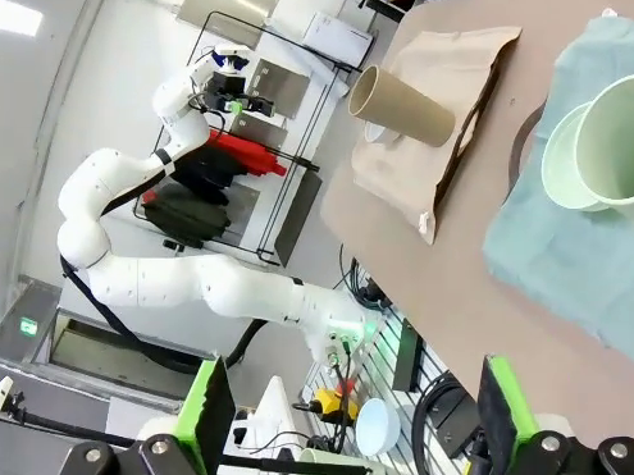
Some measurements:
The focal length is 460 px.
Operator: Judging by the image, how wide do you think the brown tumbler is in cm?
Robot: 7.3 centimetres
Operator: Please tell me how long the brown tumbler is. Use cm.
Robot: 17.1 centimetres
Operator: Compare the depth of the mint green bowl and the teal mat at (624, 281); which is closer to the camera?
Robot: the teal mat
